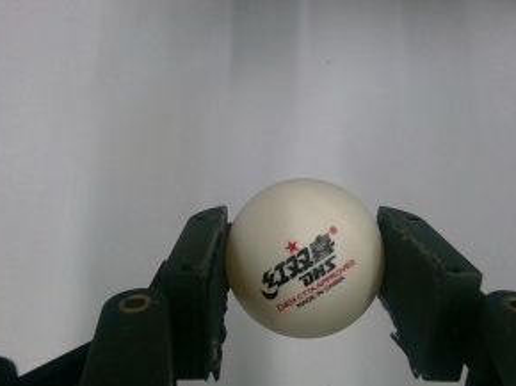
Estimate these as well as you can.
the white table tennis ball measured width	3.7 cm
